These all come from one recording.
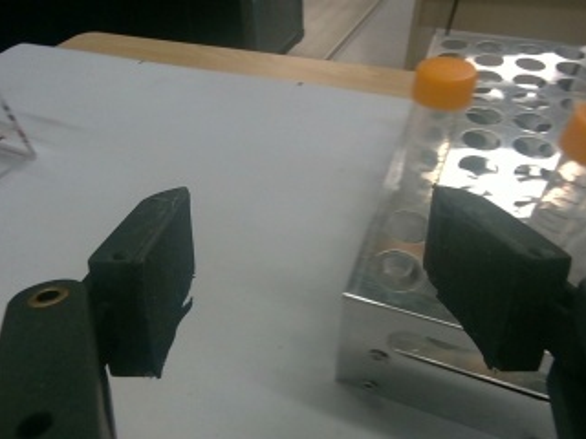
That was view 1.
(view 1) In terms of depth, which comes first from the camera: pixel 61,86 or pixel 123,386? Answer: pixel 123,386
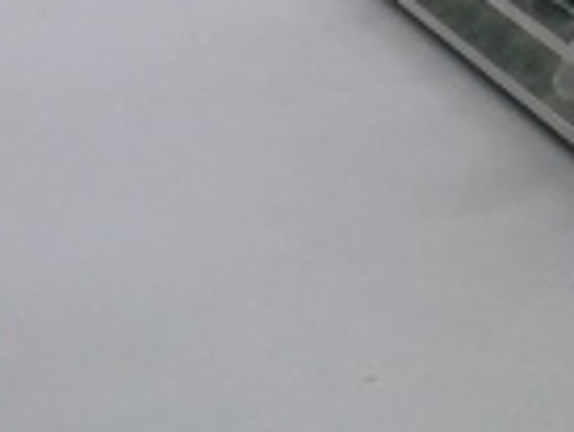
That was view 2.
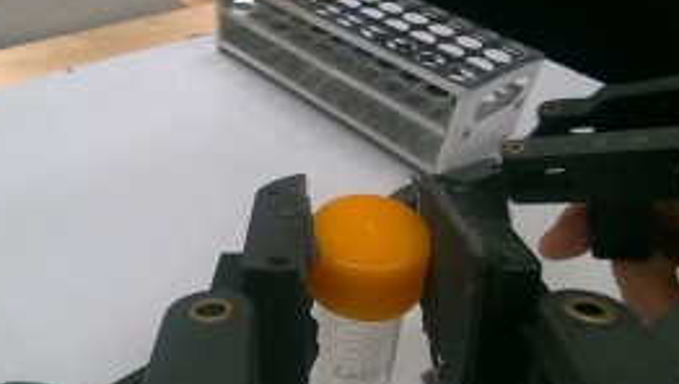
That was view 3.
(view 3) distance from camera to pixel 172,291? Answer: 28.4 cm
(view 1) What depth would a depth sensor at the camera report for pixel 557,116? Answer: 21.0 cm
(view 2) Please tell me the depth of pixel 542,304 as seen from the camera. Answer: 34.3 cm
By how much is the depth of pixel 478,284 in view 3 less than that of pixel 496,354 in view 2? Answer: 24.1 cm
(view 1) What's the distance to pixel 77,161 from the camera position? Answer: 32.6 cm
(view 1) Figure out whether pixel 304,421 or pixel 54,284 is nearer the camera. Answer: pixel 54,284
